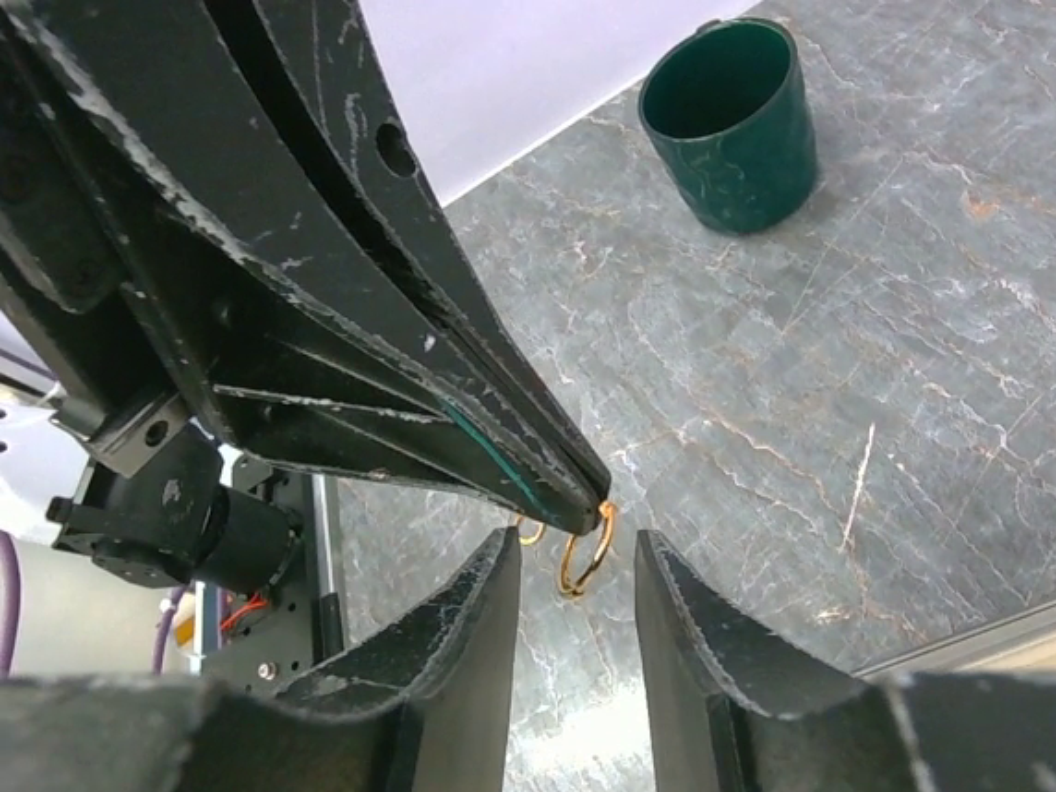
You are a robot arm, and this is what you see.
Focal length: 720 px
The teal mug measures three inches across.
The longest visible dimension of the teal mug is five inches.
